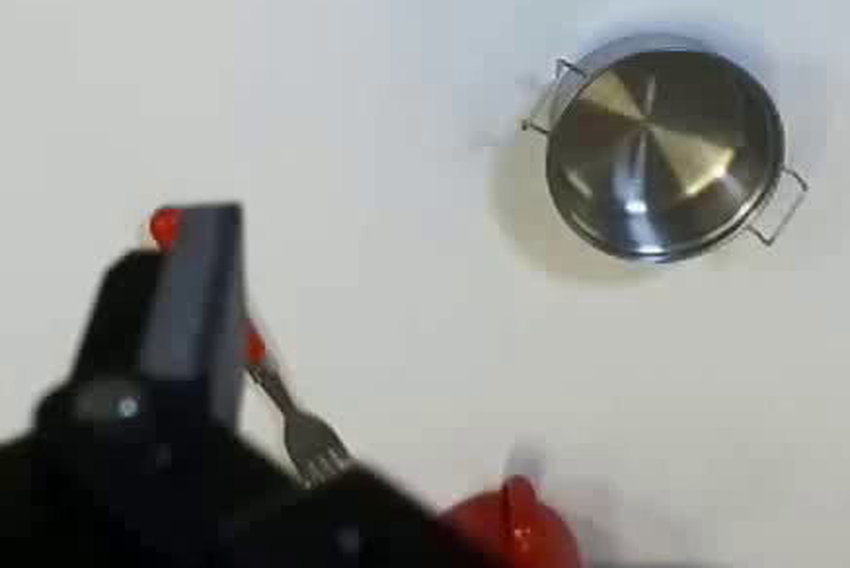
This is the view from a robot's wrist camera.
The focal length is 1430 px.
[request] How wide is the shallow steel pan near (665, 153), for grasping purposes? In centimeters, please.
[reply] 10.0 centimeters.
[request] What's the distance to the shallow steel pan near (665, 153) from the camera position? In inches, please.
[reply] 24.1 inches.
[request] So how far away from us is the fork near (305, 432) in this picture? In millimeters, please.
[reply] 691 millimeters.
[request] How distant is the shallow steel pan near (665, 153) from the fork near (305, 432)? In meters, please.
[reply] 0.223 meters.
